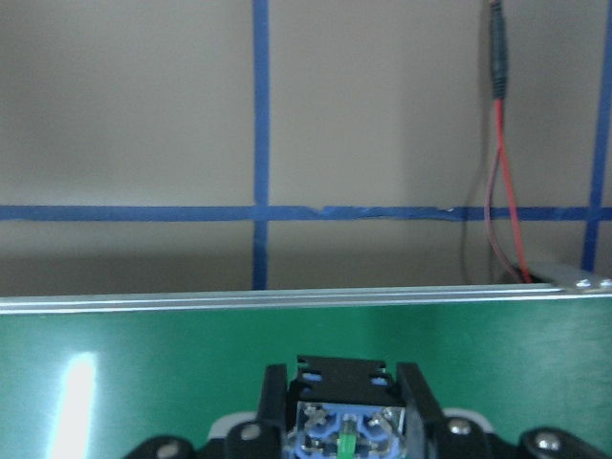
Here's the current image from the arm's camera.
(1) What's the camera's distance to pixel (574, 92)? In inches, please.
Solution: Roughly 12in.
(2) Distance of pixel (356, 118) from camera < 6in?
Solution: No.
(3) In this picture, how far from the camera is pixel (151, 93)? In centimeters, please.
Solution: Roughly 28cm.
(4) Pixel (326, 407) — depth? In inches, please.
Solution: Roughly 6in.
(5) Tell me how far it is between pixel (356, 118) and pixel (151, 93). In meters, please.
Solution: Roughly 0.13m.
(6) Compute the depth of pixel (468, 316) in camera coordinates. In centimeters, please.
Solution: Roughly 25cm.
